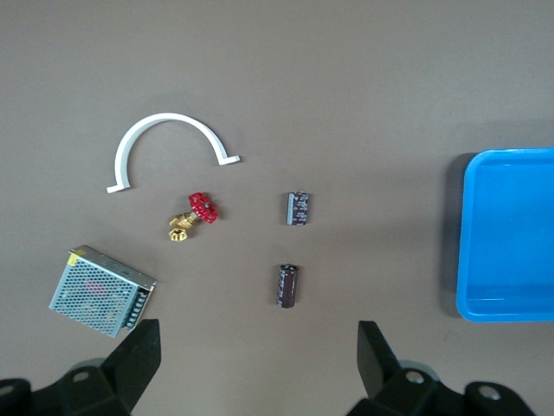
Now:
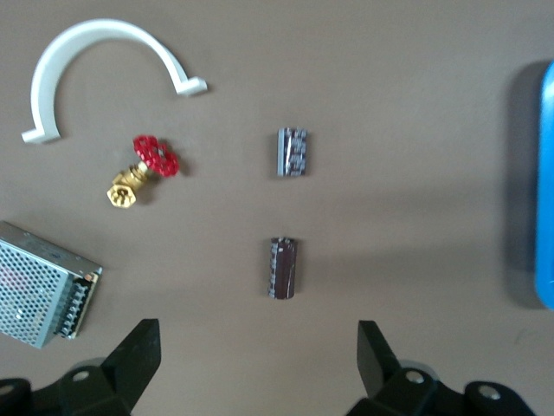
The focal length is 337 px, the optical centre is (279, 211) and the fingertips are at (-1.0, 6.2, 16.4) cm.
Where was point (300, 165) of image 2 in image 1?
[303, 218]
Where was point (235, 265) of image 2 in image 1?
[253, 282]
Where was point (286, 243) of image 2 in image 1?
[290, 270]
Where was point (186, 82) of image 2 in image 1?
[226, 158]
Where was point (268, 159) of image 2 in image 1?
[281, 210]
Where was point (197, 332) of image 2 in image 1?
[223, 328]
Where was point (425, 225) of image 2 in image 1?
[387, 260]
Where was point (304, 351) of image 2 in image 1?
[300, 343]
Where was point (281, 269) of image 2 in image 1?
[287, 287]
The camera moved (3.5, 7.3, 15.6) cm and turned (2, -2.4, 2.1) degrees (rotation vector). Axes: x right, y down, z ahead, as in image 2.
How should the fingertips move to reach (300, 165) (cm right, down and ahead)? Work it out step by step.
Match in image 1: (303, 218)
Lens distortion: small
With the camera's turn undone = (303, 218) rotated by (-2, 2.4, -2.1) degrees = (318, 229)
Disparity in y = 229 − 165 = 64 px
Pixels from centre = 229 − 211 = 18 px
Depth = (focal length × move down − pixels from centre × move ahead) ÷ disparity = (337 × 7.3 − 18 × 15.6) ÷ 64 = (2460.1 − 280.8) ÷ 64 = 2179.3 ÷ 64 = 34.1 cm
Right of the camera = (x − centre x) × depth ÷ focal length = (300 − 279) × 34.1 ÷ 337 = 2.1 cm
Down from the camera = (y − centre y) × depth ÷ focal length = (165 − 211) × 34.1 ÷ 337 = -4.7 cm
Offset = (right, down, depth) − fingertips = (2.1, -4.7, 34.1) − (-1.0, 6.2, 16.4) = (3.1, -10.9, 17.7) cm
Would the fingertips close on that exact spot? no
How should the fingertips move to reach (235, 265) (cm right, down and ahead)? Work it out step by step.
Match in image 1: (253, 282)
Lens distortion: small
With the camera's turn undone = (253, 282) rotated by (-2, 2.4, -2.1) degrees = (270, 295)
Disparity in x = 270 − 235 = 35 px
Pixels from centre = 270 − 279 = -9 px
Depth = (focal length × move right − pixels from centre × move ahead) ÷ disparity = (337 × 3.5 − (-9) × 15.6) ÷ 35 = (1179.5 − (-140.4)) ÷ 35 = 1319.9 ÷ 35 = 37.7 cm
Right of the camera = (x − centre x) × depth ÷ focal length = (235 − 279) × 37.7 ÷ 337 = -4.9 cm
Down from the camera = (y − centre y) × depth ÷ focal length = (265 − 211) × 37.7 ÷ 337 = 6.0 cm
Offset = (right, down, depth) − fingertips = (-4.9, 6.0, 37.7) − (-1.0, 6.2, 16.4) = (-3.9, -0.2, 21.3) cm
Would the fingertips close on that exact spot? no
